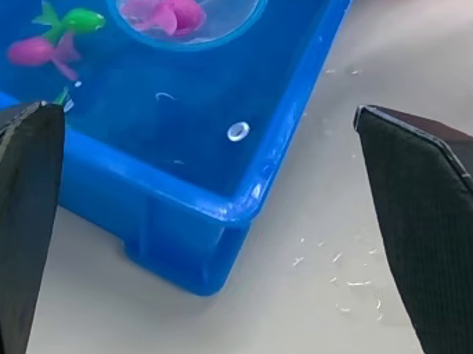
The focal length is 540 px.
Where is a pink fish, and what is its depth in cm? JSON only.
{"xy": [32, 53], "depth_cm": 26.6}
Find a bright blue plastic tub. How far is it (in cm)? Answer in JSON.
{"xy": [158, 174], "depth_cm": 17.8}
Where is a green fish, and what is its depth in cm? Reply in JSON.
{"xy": [80, 21], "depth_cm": 27.4}
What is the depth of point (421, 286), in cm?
7.6
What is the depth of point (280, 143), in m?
0.189
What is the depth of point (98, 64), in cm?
27.0
